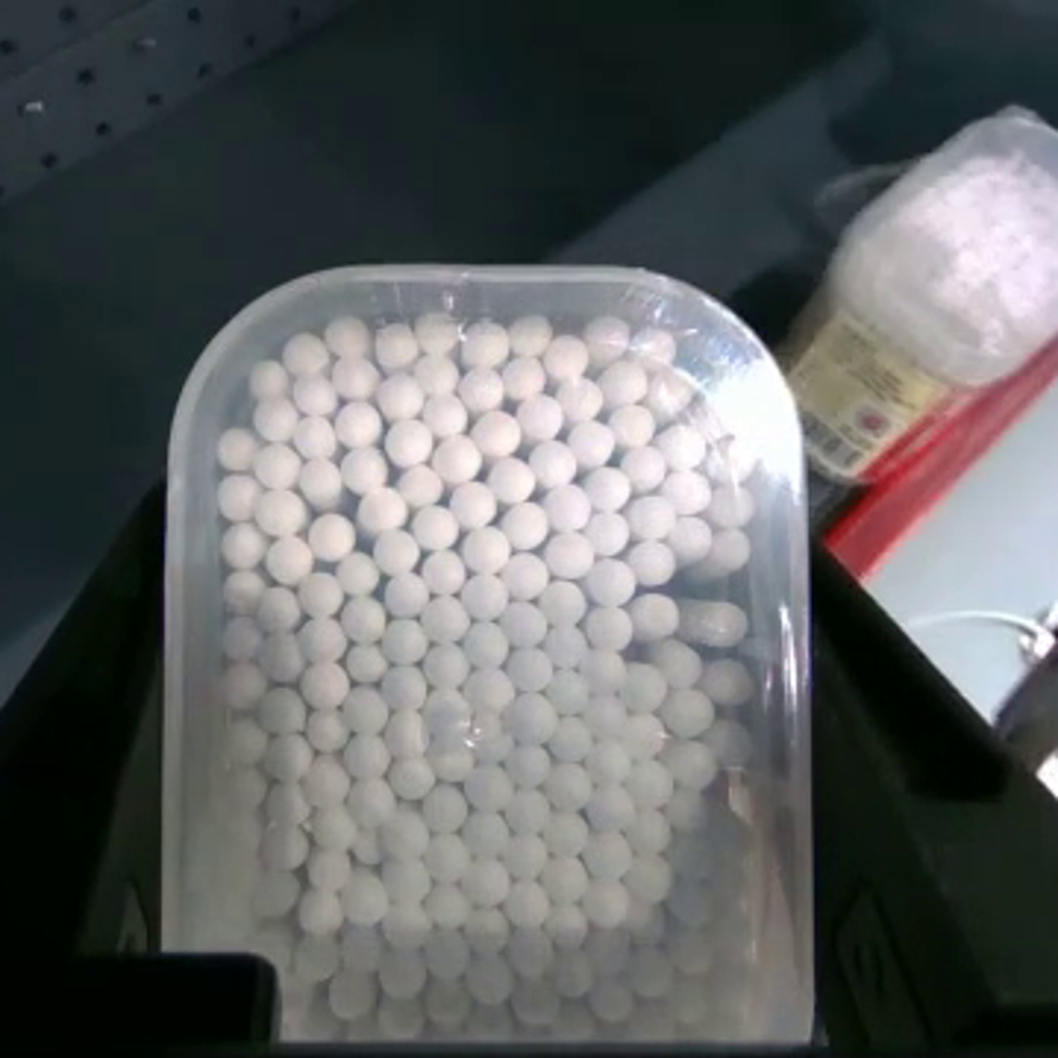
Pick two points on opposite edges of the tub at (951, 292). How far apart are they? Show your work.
Real span ≈ 6.0 cm
Opposite edges: (873, 201), (1016, 369)
Span in the image = √((1016 − 873)² + (369 − 201)²) = 221 px
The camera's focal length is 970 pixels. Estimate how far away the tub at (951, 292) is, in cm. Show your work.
Distance from the camera = focal length × real span / span in the image = 970 × 6.0 / 221 = 26.3 cm
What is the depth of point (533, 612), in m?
0.102
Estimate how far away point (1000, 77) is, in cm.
42.8
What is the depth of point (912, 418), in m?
0.274
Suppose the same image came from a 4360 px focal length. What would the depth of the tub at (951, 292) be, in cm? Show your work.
Distance from the camera = focal length × real span / span in the image = 4360 × 6.0 / 221 = 118.4 cm
